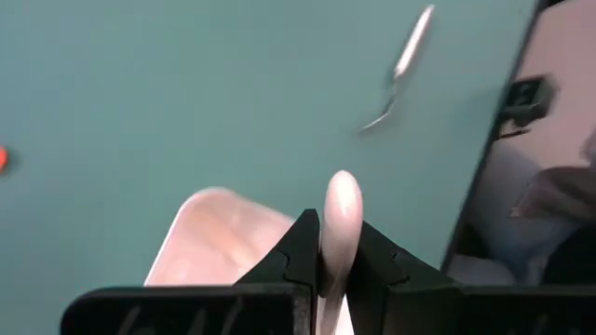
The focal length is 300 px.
<question>Distance between the white fork seen at (339, 223) and the surface at (8, 157) please</question>
<answer>approx 26.4 centimeters</answer>
<question>Distance between the surface at (552, 194) and the surface at (226, 131) please</question>
<answer>approx 69.9 centimeters</answer>
<question>Distance between the surface at (203, 232) and the surface at (109, 146) please</question>
<answer>approx 10.3 centimeters</answer>
